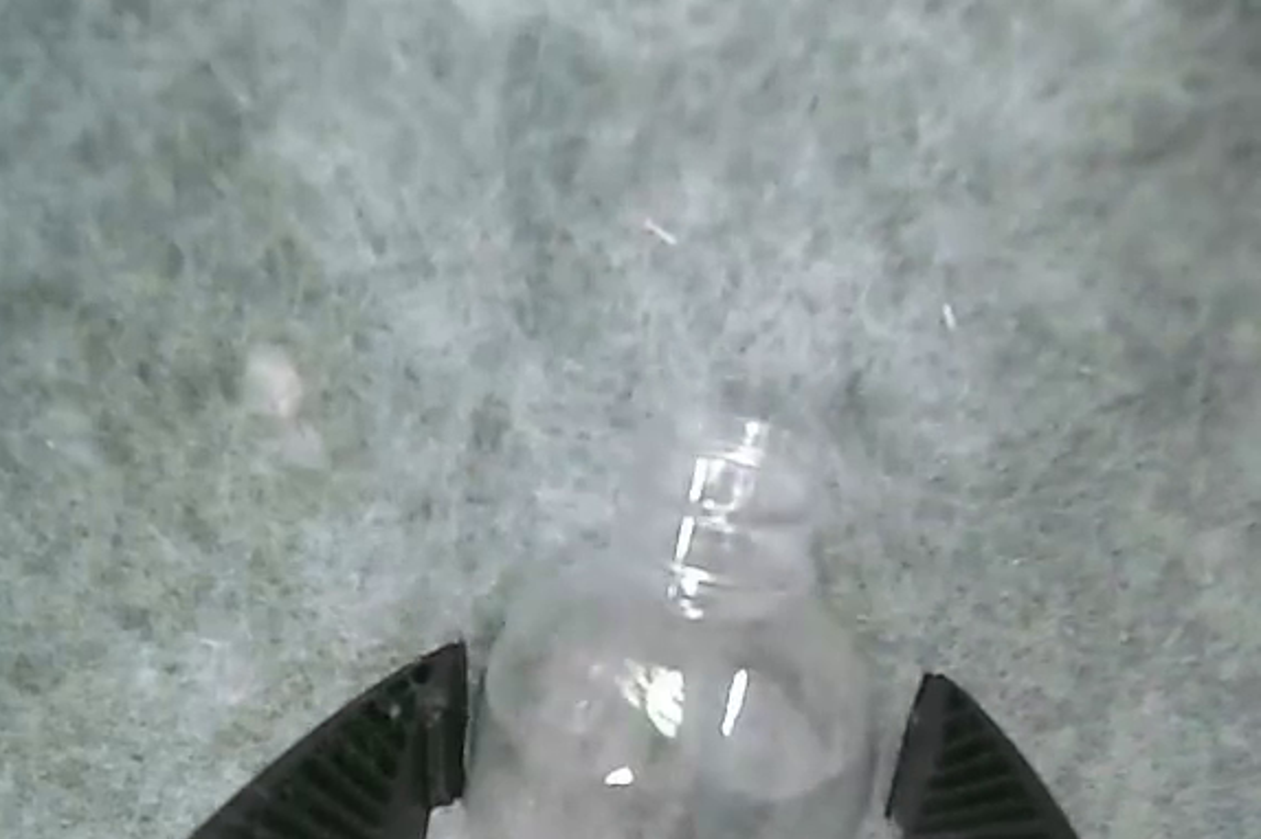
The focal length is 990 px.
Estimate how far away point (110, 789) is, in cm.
13.5
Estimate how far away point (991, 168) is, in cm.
11.2
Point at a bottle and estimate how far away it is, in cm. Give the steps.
Position in the image: (673, 754)
Opposite edges: (472, 718), (870, 772)
Size in pixels = √((870 − 472)² + (772 − 718)²) = 402 px
Real size ≈ 5.2 cm
Depth = focal length × real size / size in pixels = 990 × 5.2 / 402 = 12.8 cm
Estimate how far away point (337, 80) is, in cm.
10.6
